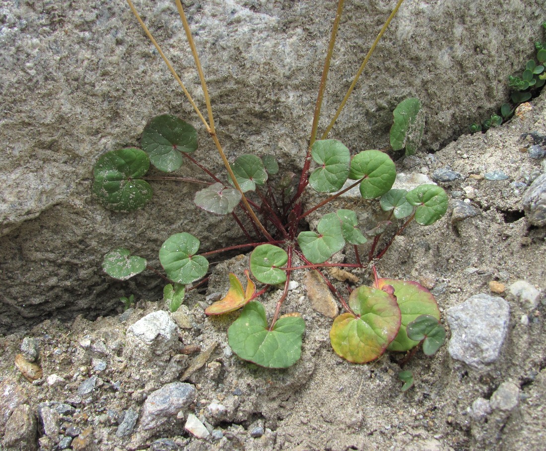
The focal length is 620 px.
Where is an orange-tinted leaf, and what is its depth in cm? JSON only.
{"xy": [233, 296], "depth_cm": 25.1}
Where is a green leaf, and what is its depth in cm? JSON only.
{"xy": [266, 340], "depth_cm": 23.3}
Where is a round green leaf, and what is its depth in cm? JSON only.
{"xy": [366, 325], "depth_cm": 23.2}
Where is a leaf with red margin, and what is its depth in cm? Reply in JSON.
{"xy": [410, 308], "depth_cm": 23.5}
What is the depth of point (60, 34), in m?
0.232
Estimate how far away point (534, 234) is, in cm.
24.0
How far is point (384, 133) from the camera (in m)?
0.292
